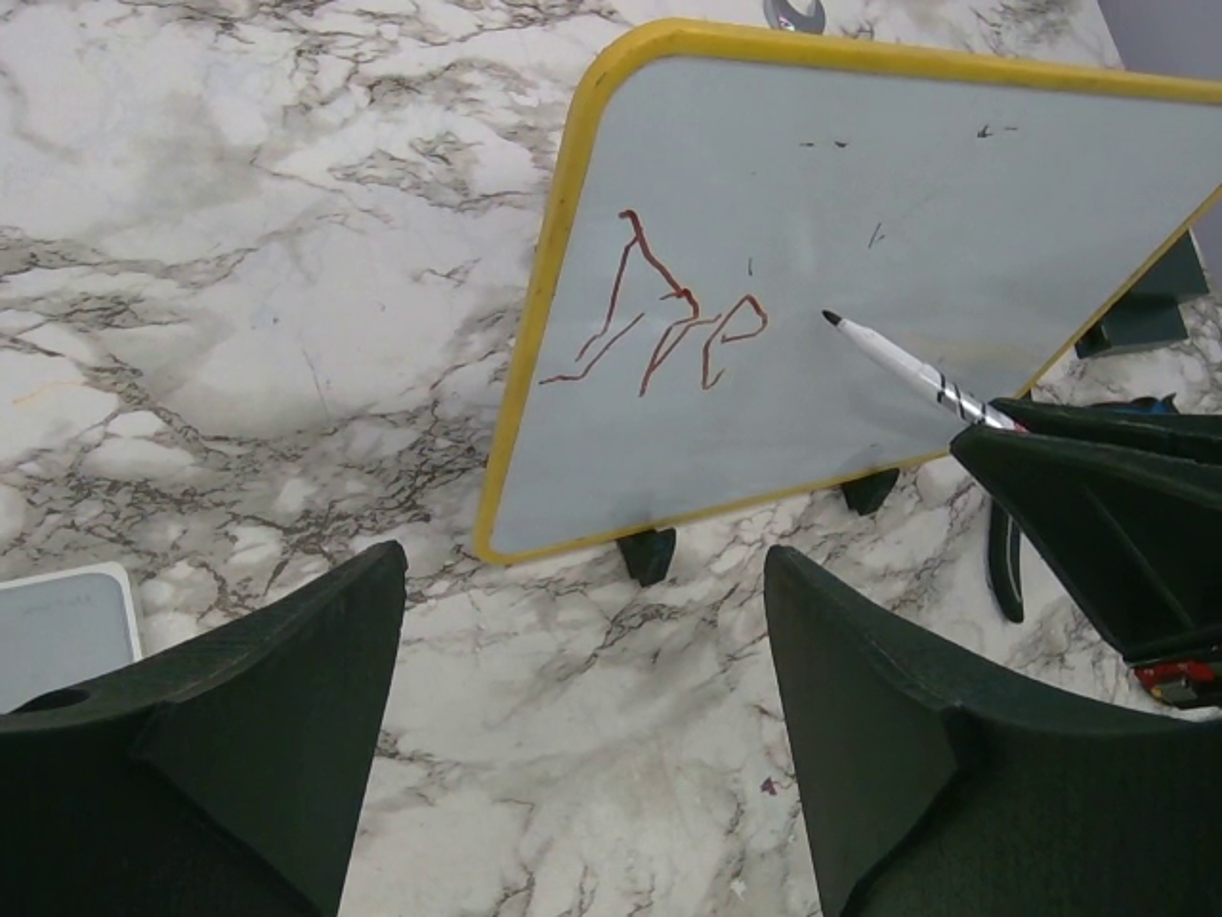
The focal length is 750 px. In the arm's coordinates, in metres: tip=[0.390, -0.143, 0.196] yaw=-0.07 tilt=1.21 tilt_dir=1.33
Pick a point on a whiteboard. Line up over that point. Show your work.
Whiteboard: pixel (757, 180)
Where the gripper would land: (420, 632)
Gap right in the picture ≈ 0.045 m
Gap up in the picture ≈ 0.102 m
Picture right, in the arm's axes = (cos(yaw), sin(yaw)) = (cos(-0.07), sin(-0.07)) = (0.998, -0.070)
Picture up, in the arm's axes = (-sin(yaw), cos(yaw)) = (0.070, 0.998)
Move = gap right × picture right + gap up × picture up = 0.045 × (0.998, -0.070) + 0.102 × (0.070, 0.998) = (0.052, 0.099) m
Target = tip + move = (0.390, -0.143) + (0.052, 0.099) = (0.442, -0.044) m
Length of the move = √(0.052² + 0.099²) = 0.112 m
Lined up to begin with (within 0.02 m)? 0.112 ≥ 0.02, so no
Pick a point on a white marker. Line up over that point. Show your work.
White marker: pixel (892, 358)
Where the gripper would land: (420, 632)
Gap right in the picture ≈ 0.114 m
Gap up in the picture ≈ 0.077 m
Picture right, in the arm's axes = (cos(yaw), sin(yaw)) = (cos(-0.07), sin(-0.07)) = (0.998, -0.070)
Picture up, in the arm's axes = (-sin(yaw), cos(yaw)) = (0.070, 0.998)
Move = gap right × picture right + gap up × picture up = 0.114 × (0.998, -0.070) + 0.077 × (0.070, 0.998) = (0.119, 0.069) m
Target = tip + move = (0.390, -0.143) + (0.119, 0.069) = (0.509, -0.074) m
Length of the move = √(0.119² + 0.069²) = 0.138 m
Lined up to begin with (within 0.02 m)? 0.138 ≥ 0.02, so no
